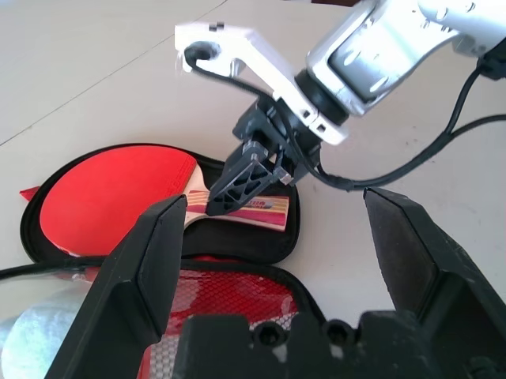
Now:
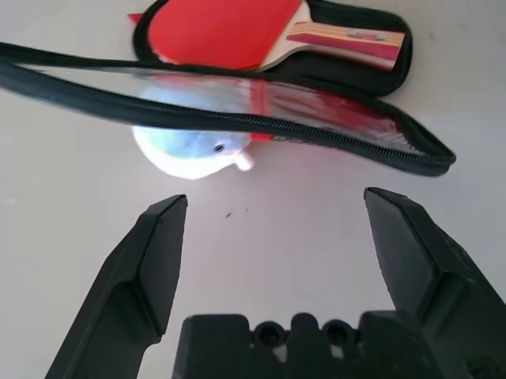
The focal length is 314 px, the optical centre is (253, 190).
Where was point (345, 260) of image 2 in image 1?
out of view
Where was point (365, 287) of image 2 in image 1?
out of view
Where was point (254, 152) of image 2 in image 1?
hidden
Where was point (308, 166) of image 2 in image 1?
hidden
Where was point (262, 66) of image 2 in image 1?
hidden
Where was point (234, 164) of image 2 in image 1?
hidden
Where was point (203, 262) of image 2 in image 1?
out of view
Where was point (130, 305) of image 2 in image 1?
on the gripper
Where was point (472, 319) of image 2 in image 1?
on the gripper
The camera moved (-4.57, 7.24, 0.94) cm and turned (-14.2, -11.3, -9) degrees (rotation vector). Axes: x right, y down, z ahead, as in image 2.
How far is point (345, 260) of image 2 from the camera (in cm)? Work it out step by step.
In image 1: out of view, so can't triangulate
Depth ≈ 20.4 cm
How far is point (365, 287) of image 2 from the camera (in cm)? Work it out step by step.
In image 1: out of view, so can't triangulate
Depth ≈ 19.4 cm
